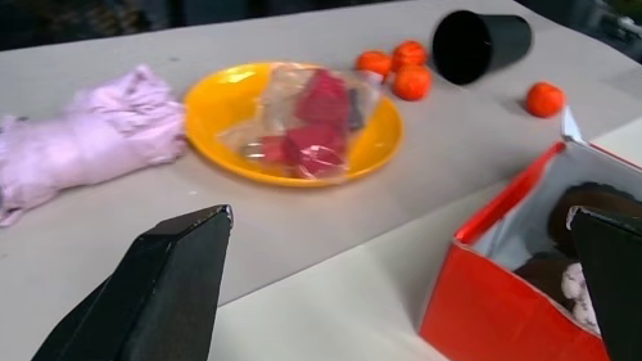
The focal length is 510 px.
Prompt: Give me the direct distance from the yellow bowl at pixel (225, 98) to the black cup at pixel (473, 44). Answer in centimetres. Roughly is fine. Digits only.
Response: 30

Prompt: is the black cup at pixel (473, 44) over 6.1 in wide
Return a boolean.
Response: false

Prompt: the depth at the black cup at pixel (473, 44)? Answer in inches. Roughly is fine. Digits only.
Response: 23

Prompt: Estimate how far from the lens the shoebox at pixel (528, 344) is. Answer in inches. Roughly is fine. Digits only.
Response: 9

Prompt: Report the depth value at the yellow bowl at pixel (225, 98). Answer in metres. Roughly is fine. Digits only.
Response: 0.47

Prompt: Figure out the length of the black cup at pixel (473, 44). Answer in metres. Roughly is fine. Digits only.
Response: 0.11

